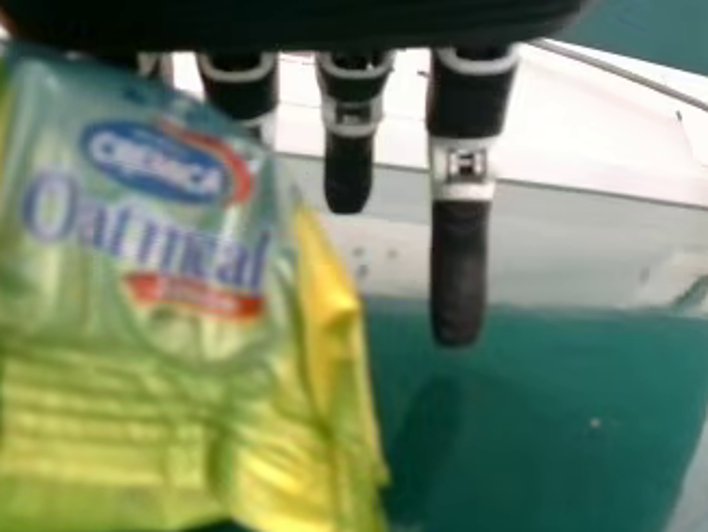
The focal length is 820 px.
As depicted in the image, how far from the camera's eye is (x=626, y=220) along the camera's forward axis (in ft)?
1.558

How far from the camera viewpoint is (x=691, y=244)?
0.460 meters

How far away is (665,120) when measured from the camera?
553 millimetres

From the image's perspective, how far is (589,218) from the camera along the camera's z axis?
457 millimetres

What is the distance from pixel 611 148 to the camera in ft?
1.707

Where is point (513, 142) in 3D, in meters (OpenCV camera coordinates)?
(0.099, -0.076, 0.494)

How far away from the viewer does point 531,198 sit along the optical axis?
1.546 feet

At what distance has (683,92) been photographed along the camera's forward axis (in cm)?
57.3

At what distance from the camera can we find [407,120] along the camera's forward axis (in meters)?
0.473

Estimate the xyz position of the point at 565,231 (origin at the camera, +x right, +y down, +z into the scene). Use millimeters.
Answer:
(111, -18, 423)

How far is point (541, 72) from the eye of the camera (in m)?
0.531
